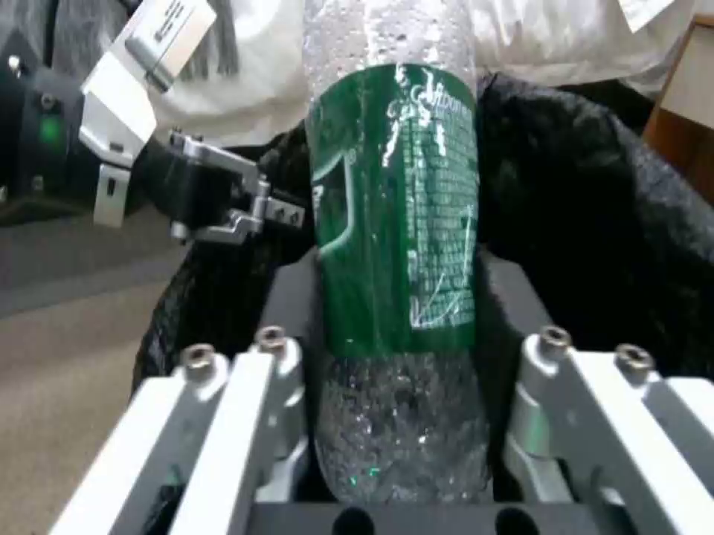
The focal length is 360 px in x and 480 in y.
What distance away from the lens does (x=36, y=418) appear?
0.55m

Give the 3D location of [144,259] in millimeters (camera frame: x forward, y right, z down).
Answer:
(740, -442, -14)

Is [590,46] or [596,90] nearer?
[590,46]

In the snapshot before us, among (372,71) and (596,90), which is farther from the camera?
(596,90)

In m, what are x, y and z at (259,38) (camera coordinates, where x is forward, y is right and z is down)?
(0.513, -0.141, -0.247)

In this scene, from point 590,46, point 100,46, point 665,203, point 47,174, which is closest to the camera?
point 665,203

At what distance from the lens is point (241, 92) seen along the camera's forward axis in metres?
0.54

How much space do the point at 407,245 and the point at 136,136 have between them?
161mm

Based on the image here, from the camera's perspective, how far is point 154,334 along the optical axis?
20.0cm

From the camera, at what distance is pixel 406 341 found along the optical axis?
0.09 m

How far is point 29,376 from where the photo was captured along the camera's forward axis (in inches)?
23.42

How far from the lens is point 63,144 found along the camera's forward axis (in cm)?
16.9

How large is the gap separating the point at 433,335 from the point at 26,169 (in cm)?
19.4

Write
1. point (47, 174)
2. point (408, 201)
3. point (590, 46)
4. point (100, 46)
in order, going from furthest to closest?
point (590, 46) > point (100, 46) > point (47, 174) > point (408, 201)

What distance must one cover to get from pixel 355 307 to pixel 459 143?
44mm

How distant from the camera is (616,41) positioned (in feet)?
2.58

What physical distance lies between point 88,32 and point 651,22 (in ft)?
3.35

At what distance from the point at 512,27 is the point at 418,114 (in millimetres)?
735

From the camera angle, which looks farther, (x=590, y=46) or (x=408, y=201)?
(x=590, y=46)

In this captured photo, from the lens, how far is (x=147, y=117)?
191 mm

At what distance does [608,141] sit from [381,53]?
118 mm

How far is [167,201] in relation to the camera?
19.0 cm

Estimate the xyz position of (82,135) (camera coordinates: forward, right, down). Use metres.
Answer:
(0.171, -0.132, -0.048)
